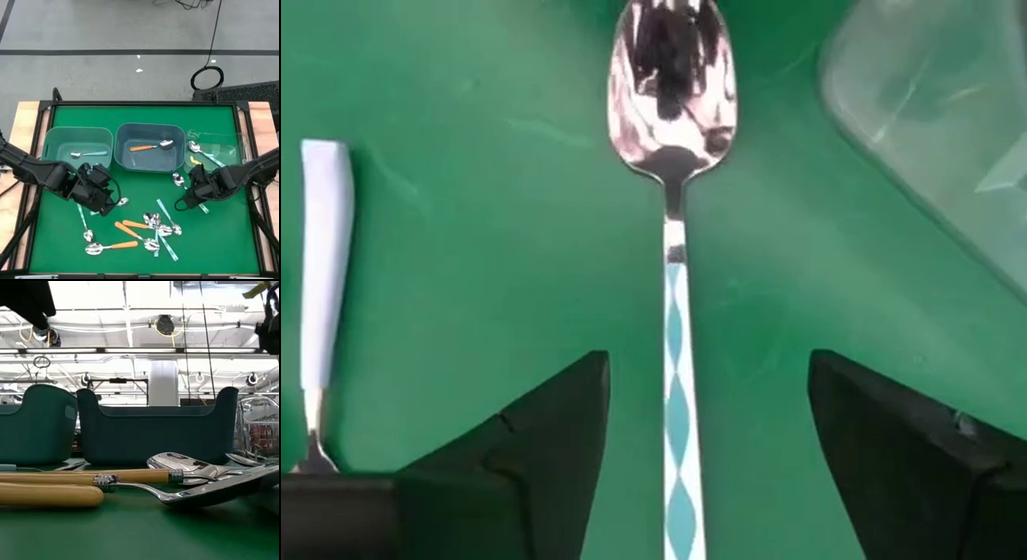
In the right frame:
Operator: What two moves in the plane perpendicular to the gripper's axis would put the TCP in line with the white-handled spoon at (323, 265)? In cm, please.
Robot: 12.7 centimeters to the left; 0.0 centimeters up.
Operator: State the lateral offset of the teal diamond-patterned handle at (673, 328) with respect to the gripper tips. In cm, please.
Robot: 0.6 centimeters to the left.
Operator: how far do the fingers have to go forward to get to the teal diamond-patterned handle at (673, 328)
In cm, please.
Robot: Roughly 5.3 centimeters.
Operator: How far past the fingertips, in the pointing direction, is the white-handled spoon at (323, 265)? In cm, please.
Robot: Roughly 6.9 centimeters.
